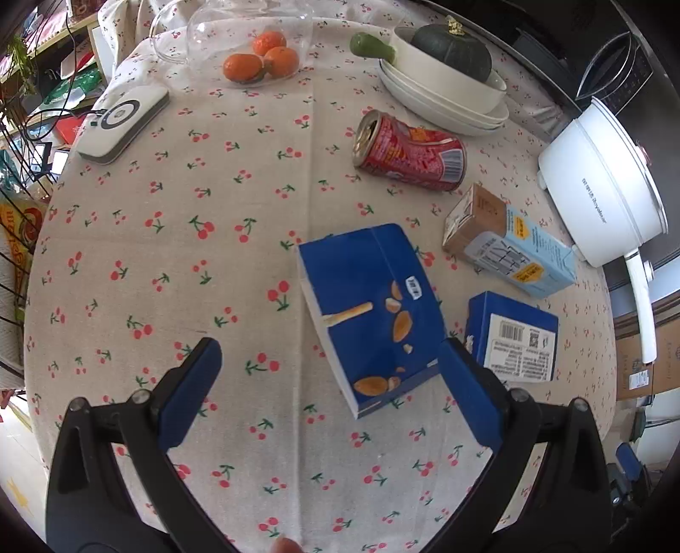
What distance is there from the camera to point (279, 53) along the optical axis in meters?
0.20

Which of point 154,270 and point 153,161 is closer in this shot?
point 154,270

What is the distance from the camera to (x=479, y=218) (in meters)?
0.15

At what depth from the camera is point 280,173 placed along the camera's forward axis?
0.579ft

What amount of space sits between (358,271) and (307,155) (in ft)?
0.34

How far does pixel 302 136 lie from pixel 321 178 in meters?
0.05

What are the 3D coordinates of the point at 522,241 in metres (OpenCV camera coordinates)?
(0.134, -0.018, 0.143)

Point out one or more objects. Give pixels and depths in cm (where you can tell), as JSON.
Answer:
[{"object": "glass jar", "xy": [238, 38]}, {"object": "blue box", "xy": [517, 338], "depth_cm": 14.6}]

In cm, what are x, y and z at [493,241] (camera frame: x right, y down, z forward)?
(11.2, -1.8, 15.2)

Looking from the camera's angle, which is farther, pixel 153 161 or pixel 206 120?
pixel 206 120

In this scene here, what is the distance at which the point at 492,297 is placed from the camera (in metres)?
0.16

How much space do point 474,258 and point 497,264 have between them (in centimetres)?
2.0

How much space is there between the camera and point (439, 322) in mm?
141

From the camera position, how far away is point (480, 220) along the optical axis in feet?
0.48

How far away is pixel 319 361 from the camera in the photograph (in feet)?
0.46

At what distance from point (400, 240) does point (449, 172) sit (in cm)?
7.3

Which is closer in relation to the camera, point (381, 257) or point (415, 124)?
point (381, 257)

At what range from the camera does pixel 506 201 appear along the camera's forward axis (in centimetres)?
22.8
